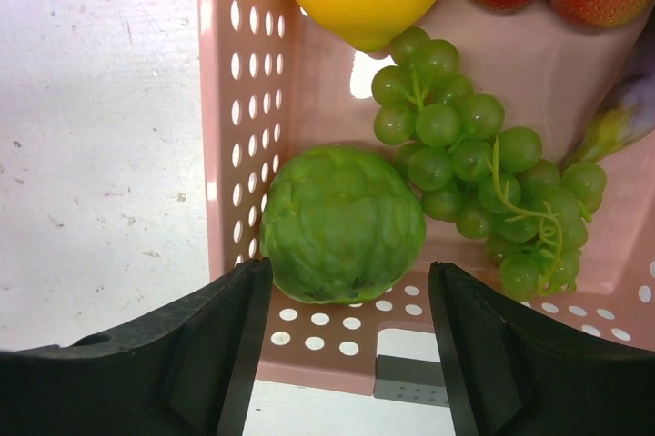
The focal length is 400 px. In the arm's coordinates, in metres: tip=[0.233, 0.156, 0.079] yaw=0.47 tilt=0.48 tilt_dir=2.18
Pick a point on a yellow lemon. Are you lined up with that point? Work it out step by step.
Yellow lemon: pixel (366, 22)
Where the gripper would land: (348, 265)
Gap right in the picture ≈ 0.004 m
Gap up in the picture ≈ 0.085 m
Picture right, in the arm's axes = (cos(yaw), sin(yaw)) = (cos(0.47), sin(0.47)) = (0.892, 0.453)
Picture up, in the arm's axes = (-sin(yaw), cos(yaw)) = (-0.453, 0.892)
Move = gap right × picture right + gap up × picture up = 0.004 × (0.892, 0.453) + 0.085 × (-0.453, 0.892) = (-0.035, 0.078) m
Target = tip + move = (0.233, 0.156) + (-0.035, 0.078) = (0.198, 0.234) m
Distance to move = √((-0.035)² + 0.078²) = 0.085 m
Lined up (within 0.02 m)? 0.085 ≥ 0.02, so no
